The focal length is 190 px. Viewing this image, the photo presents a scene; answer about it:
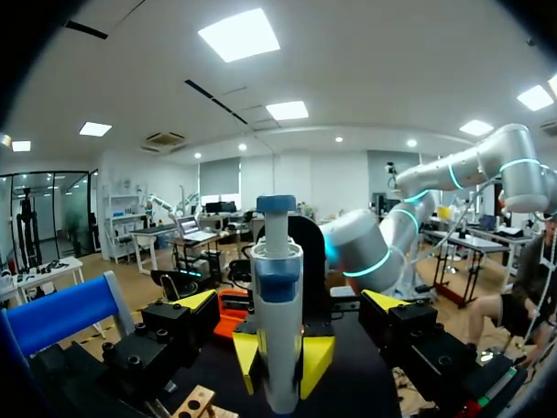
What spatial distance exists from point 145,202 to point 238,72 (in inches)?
159.13

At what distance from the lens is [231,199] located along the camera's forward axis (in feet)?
18.503

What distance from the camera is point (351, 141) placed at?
4.185 m

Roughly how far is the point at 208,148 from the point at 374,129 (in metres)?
3.816

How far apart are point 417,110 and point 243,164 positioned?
15.080ft

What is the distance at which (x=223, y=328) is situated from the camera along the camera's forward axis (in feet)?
1.487

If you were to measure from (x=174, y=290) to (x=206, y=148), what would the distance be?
4038 millimetres

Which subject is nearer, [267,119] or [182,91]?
[182,91]

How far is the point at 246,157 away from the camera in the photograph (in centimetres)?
547.1

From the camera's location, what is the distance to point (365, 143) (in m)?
4.256

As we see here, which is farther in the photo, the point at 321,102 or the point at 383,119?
the point at 383,119

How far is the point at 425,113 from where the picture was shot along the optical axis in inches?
88.46

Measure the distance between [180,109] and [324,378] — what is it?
10.885ft

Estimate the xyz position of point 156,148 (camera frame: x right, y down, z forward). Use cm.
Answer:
(-302.7, -154.9, 396.1)

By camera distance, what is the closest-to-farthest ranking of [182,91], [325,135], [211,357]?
[211,357], [182,91], [325,135]

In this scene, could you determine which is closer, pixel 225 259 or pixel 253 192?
pixel 225 259

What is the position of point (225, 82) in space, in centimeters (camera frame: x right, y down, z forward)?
(-66.2, -157.2, 196.7)

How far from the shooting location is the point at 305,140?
4297 millimetres

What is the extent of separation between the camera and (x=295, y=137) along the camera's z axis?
4.083 m

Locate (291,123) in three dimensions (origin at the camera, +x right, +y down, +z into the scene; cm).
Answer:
(24.1, -166.4, 350.9)

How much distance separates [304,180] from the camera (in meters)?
5.204

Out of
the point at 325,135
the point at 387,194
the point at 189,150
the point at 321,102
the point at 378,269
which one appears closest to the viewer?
the point at 378,269

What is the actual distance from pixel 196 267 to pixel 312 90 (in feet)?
9.442
